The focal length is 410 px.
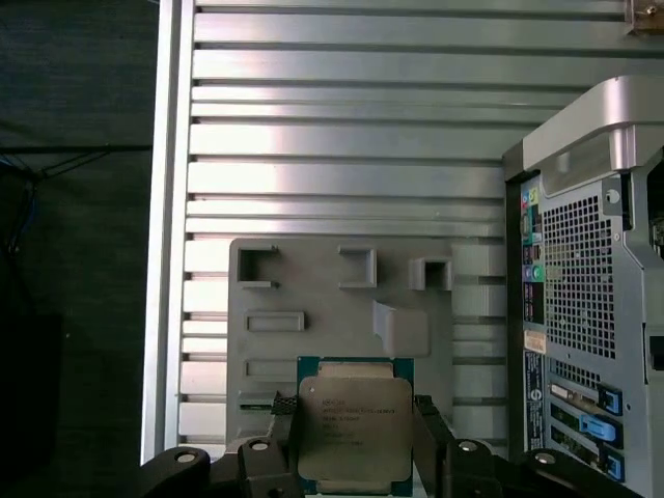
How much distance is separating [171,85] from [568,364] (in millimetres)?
449

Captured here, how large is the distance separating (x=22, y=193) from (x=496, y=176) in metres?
1.31

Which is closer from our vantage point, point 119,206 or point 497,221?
point 497,221

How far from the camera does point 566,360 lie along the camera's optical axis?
12.49 inches

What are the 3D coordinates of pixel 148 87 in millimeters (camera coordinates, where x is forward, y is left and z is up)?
(1296, 575, 526)

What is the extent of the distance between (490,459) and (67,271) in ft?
4.63

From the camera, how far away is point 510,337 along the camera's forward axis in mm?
389

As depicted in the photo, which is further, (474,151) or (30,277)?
(30,277)

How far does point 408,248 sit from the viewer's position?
40.6cm

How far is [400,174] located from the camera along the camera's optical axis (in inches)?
16.43

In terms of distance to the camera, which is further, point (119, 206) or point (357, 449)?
point (119, 206)

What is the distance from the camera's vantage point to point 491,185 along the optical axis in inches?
16.40

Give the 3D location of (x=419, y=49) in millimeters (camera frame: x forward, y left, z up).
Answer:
(428, -94, 214)

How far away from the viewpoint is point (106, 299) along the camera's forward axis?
1.23 m

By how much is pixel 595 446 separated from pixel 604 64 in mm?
375

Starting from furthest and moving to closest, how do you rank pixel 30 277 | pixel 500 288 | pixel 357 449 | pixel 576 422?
pixel 30 277 > pixel 500 288 > pixel 576 422 > pixel 357 449

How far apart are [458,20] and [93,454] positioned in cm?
141.4

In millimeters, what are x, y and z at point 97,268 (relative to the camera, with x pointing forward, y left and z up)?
(1243, 708, -45)

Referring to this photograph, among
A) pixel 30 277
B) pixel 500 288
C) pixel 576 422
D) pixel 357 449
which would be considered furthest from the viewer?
pixel 30 277

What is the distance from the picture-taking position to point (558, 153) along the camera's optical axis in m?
0.31

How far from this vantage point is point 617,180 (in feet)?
0.85

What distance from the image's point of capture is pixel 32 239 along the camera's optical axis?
4.101 ft

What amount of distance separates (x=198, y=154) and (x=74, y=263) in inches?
41.56
